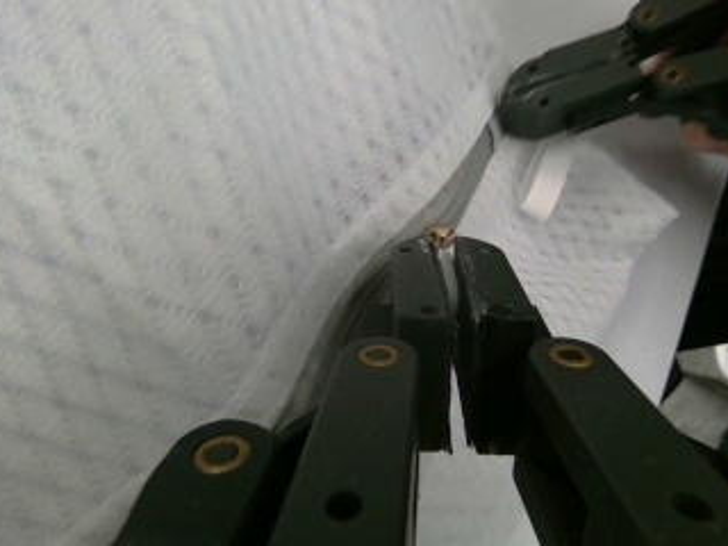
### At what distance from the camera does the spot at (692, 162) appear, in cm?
23.4 cm

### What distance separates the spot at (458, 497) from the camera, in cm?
13.5 cm

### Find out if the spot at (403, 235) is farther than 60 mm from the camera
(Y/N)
Y

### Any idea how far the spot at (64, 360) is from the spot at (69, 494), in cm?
2.4 cm

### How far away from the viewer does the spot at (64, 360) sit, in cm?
9.3 cm

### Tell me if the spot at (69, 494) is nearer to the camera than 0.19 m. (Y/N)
Y

